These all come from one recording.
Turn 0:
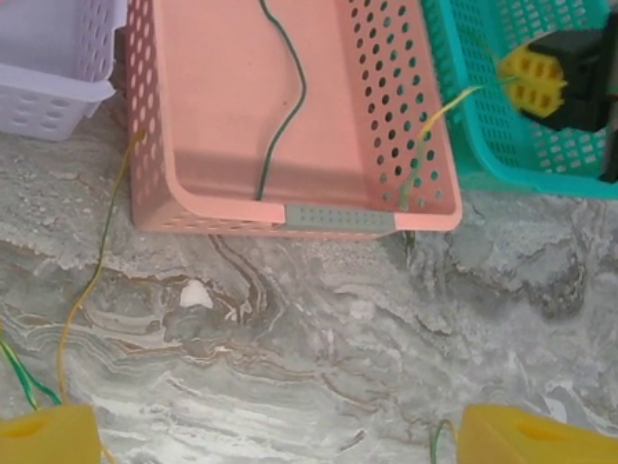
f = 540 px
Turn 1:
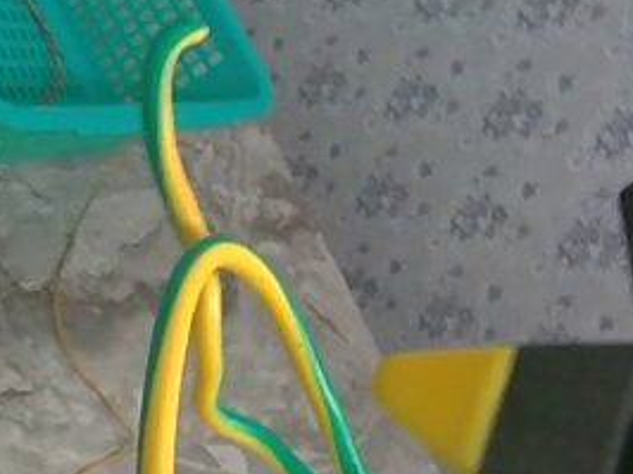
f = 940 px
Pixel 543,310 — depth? ~77.0 centimeters
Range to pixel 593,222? ~74.7 centimeters
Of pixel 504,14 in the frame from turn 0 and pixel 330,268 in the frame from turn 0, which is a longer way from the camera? pixel 504,14 in the frame from turn 0
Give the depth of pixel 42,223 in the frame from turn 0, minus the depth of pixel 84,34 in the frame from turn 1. -34.0 centimeters
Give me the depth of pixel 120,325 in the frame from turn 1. ~53.6 centimeters
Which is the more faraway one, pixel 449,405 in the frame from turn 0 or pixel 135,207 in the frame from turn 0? pixel 449,405 in the frame from turn 0
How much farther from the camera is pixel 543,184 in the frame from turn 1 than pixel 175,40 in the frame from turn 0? 39.3 centimeters
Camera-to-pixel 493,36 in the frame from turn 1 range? ~77.7 centimeters
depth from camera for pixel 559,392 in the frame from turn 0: ~51.5 centimeters
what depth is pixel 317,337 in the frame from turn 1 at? ~69.9 centimeters
